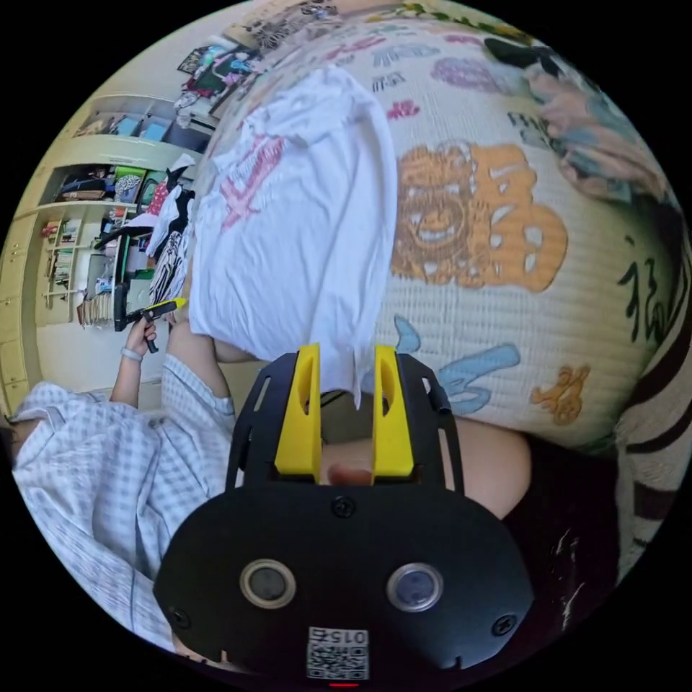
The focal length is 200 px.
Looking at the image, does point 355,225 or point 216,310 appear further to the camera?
point 216,310

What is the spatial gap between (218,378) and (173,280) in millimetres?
368

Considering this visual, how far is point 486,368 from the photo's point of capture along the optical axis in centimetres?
12.9

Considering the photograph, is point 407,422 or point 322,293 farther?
point 322,293

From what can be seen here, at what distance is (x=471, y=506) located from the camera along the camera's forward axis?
0.040 meters

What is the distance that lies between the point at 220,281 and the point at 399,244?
0.339 m

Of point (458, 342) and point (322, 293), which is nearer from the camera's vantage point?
point (458, 342)

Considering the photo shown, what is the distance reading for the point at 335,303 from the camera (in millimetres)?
203

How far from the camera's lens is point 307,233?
210mm

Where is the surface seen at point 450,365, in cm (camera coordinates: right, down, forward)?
(8.5, 1.3, 14.6)

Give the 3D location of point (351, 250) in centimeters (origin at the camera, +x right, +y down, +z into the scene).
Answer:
(0.8, -9.7, 18.4)

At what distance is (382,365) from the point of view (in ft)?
0.333

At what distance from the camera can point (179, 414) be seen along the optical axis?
343 mm

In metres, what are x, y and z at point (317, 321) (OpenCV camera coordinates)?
(-0.029, -0.030, 0.219)

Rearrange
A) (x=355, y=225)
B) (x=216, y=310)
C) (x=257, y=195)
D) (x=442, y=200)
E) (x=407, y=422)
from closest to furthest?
(x=407, y=422)
(x=442, y=200)
(x=355, y=225)
(x=257, y=195)
(x=216, y=310)

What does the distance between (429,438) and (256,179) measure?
0.422 meters

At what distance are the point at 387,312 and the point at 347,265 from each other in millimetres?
63

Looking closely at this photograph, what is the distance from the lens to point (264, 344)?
0.296m

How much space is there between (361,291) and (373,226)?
0.209 ft

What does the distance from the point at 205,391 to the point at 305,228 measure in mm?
424

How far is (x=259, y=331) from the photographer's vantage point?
285 mm

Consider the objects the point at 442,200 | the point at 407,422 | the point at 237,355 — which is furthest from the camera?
the point at 237,355

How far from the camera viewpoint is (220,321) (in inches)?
13.84
